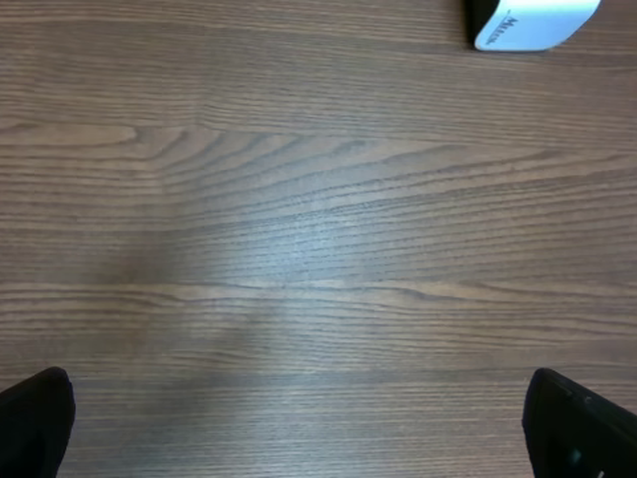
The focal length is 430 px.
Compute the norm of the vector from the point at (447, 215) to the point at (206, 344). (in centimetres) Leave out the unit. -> 22.7
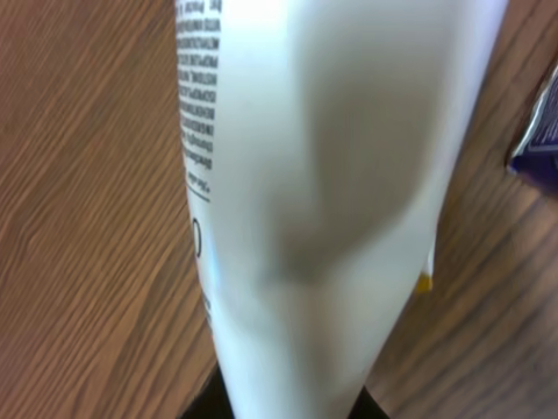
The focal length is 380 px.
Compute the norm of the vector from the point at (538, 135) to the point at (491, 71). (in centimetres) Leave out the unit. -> 3.8
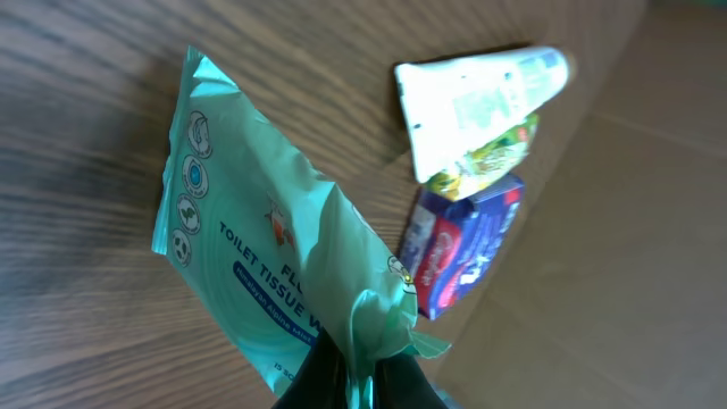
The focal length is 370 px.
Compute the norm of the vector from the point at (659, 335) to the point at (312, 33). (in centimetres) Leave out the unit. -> 69.8
